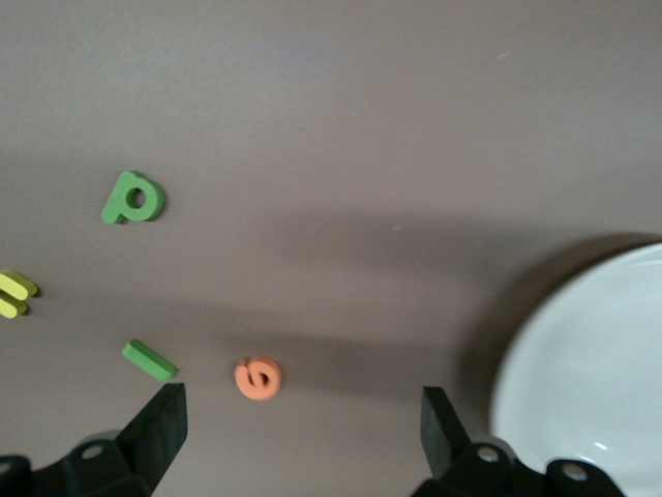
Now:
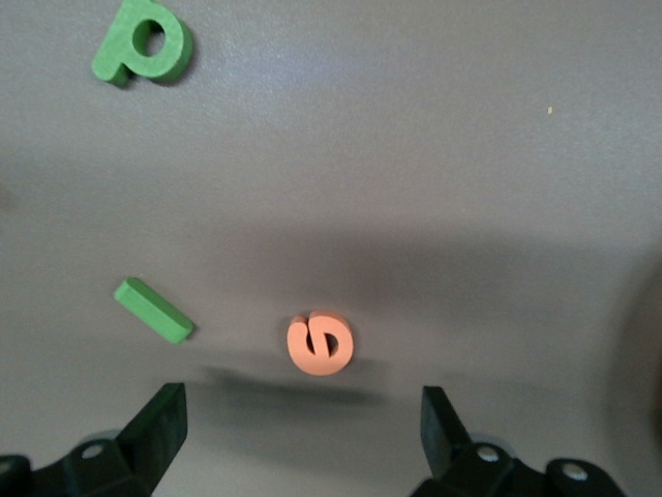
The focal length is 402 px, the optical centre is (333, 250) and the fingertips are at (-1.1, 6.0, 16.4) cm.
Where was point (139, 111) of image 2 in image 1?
[132, 237]
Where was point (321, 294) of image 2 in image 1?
[255, 345]
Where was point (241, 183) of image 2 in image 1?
[199, 278]
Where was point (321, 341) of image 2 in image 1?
[257, 378]
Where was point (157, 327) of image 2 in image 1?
[151, 372]
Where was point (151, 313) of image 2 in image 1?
[146, 363]
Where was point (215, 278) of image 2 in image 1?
[187, 338]
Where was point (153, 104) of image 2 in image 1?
[140, 232]
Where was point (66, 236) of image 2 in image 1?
[89, 314]
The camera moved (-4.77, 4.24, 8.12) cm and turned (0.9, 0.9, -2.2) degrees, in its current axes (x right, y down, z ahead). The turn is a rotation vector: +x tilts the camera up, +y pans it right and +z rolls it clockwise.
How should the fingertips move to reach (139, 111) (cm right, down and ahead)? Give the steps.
In image 1: (132, 237)
Lens distortion: small
Corrected for the turn = (132, 237) rotated by (-0.9, -0.9, 2.2) degrees = (125, 235)
Disparity in y = 235 - 111 = 124 px
Pixels from centre = 235 - 250 = -15 px
Depth = (focal length * move down - pixels from centre * move ahead) / disparity = (402 * 4.24 - (-15) * 8.12) / 124 = (1704.48 - (-121.8)) / 124 = 1826.28 / 124 = 14.7 cm
Right of the camera = (x - centre x) * depth / focal length = (139 - 333) * 14.7 / 402 = -7.1 cm
Down from the camera = (y - centre y) * depth / focal length = (111 - 250) * 14.7 / 402 = -5.1 cm
From the fingertips = (right, down, depth) - fingertips = (-7.1, -5.1, 14.7) - (-1.1, 6.0, 16.4) = (-6.0, -11.1, -1.7) cm
Between the fingers? no
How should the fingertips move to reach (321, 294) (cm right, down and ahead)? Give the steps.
In image 1: (255, 345)
Lens distortion: small
Corrected for the turn = (255, 345) rotated by (-0.9, -0.9, 2.2) degrees = (244, 349)
Disparity in x = 244 - 321 = -77 px
Pixels from centre = 244 - 333 = -89 px
Depth = (focal length * move right - pixels from centre * move ahead) / disparity = (402 * (-4.77) - (-89) * 8.12) / (-77) = (-1917.54 - (-722.68)) / (-77) = -1194.86 / (-77) = 15.5 cm
Right of the camera = (x - centre x) * depth / focal length = (321 - 333) * 15.5 / 402 = -0.5 cm
Down from the camera = (y - centre y) * depth / focal length = (294 - 250) * 15.5 / 402 = 1.7 cm
From the fingertips = (right, down, depth) - fingertips = (-0.5, 1.7, 15.5) - (-1.1, 6.0, 16.4) = (0.6, -4.3, -0.9) cm
Between the fingers? no
